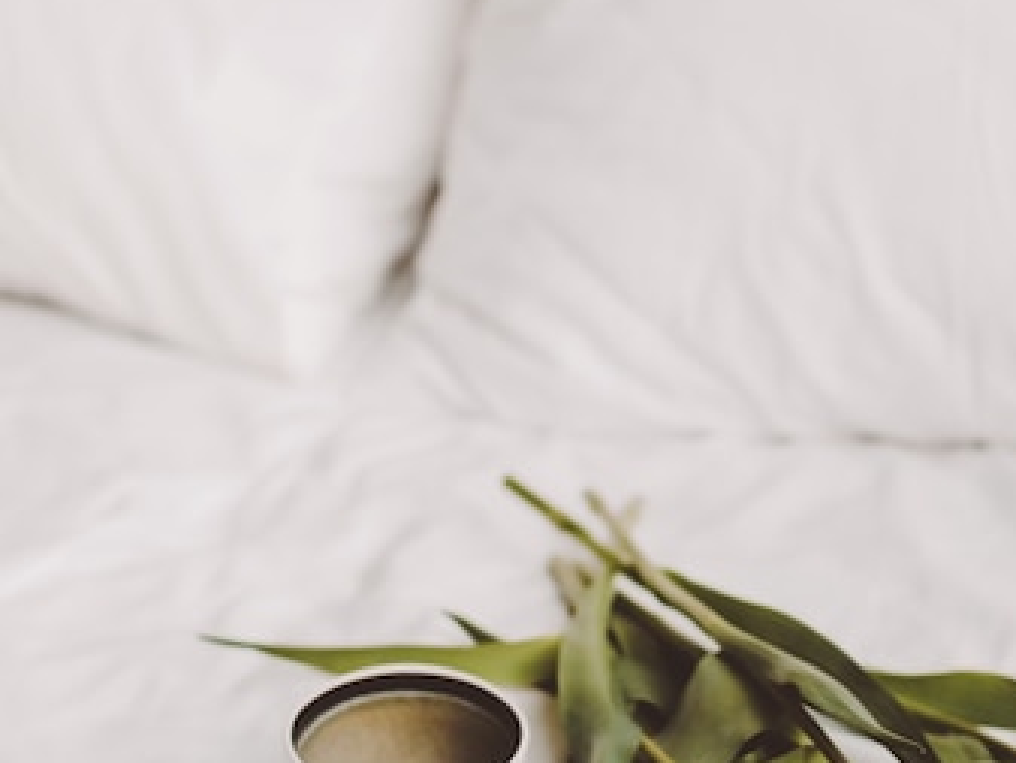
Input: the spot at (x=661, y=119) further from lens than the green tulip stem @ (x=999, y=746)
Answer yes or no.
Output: yes
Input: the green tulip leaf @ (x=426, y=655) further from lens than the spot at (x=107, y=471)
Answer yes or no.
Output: no
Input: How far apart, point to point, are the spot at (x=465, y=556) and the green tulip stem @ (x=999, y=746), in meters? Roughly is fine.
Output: about 0.28 meters
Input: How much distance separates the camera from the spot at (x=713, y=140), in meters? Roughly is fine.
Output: about 1.31 meters
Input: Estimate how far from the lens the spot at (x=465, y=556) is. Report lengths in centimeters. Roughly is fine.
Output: about 124 centimeters
